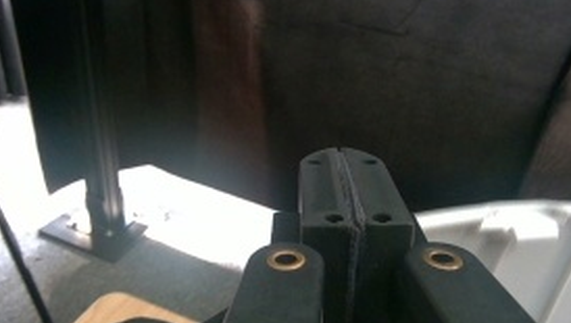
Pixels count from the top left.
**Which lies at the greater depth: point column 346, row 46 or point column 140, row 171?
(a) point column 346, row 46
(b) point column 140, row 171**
b

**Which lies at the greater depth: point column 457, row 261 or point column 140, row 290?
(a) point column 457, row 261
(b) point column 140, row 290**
b

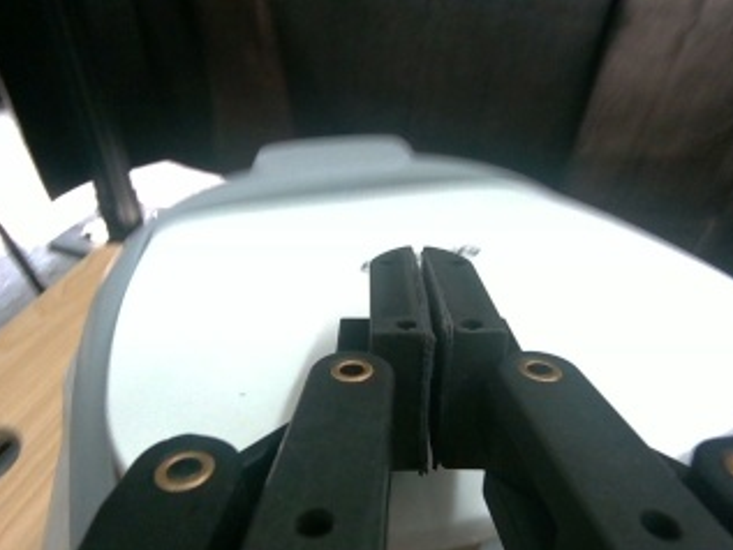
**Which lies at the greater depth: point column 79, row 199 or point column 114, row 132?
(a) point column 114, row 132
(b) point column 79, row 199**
b

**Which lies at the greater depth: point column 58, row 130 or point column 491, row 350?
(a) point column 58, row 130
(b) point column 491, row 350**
a

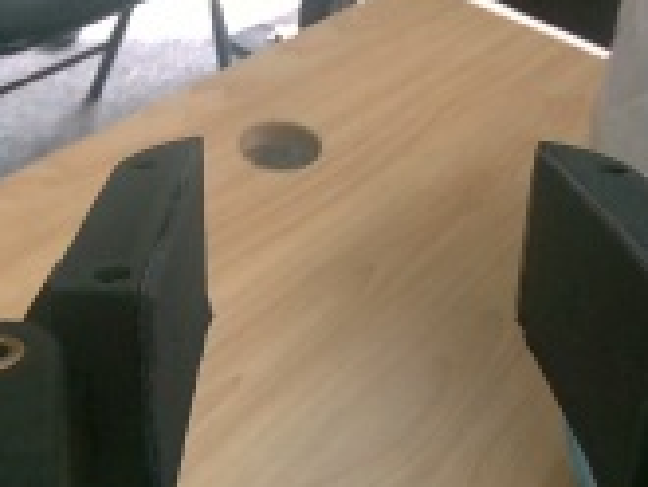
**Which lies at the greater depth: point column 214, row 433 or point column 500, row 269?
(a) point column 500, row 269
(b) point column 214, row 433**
a

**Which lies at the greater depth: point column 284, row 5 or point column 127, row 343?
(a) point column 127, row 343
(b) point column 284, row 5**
b

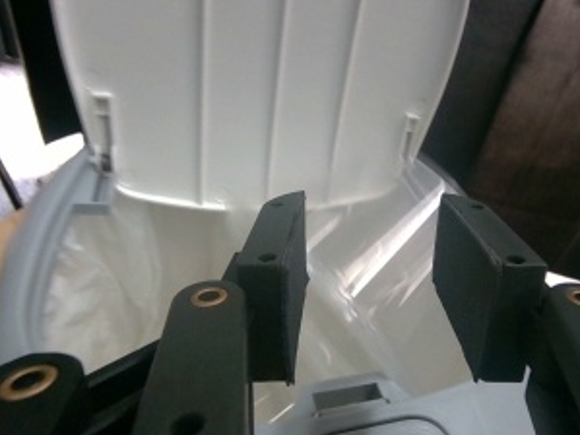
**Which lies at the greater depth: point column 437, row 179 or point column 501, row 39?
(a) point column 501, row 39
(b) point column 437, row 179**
a

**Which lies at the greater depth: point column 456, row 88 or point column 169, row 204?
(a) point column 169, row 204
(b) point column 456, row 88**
b

